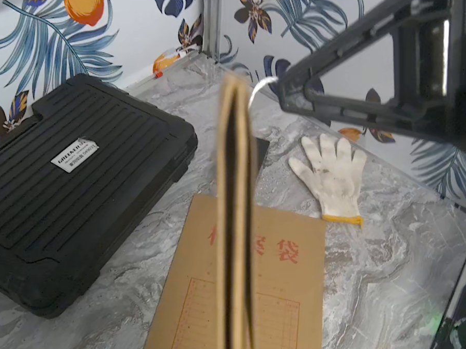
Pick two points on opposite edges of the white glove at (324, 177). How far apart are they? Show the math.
Real size ≈ 12.3 cm
Edge pixels: (298, 176), (361, 180)
Apparent size = √((361 - 298)² + (180 - 176)²) = 63 px
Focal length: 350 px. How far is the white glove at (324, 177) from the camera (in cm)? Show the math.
Depth = focal length · real size / apparent size = 350 · 12.3 / 63 = 68.3 cm
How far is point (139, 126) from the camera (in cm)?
59.5
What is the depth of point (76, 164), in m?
0.531
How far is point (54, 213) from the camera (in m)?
0.477
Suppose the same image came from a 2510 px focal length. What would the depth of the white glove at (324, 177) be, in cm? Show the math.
Depth = focal length · real size / apparent size = 2510 · 12.3 / 63 = 490.0 cm
